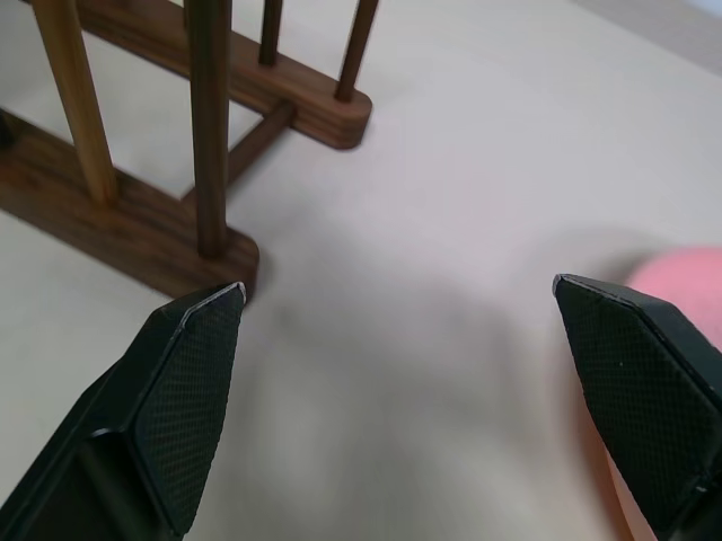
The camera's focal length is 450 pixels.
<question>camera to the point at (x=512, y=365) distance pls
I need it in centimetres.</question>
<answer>15.9 centimetres</answer>
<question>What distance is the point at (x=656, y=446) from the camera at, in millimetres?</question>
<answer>68 millimetres</answer>
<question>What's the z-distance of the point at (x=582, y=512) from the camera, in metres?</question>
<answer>0.135 metres</answer>
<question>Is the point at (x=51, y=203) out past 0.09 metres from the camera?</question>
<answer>yes</answer>
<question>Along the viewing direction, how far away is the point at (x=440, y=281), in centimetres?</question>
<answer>17.3 centimetres</answer>
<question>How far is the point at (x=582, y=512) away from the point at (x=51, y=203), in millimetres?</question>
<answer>191 millimetres</answer>
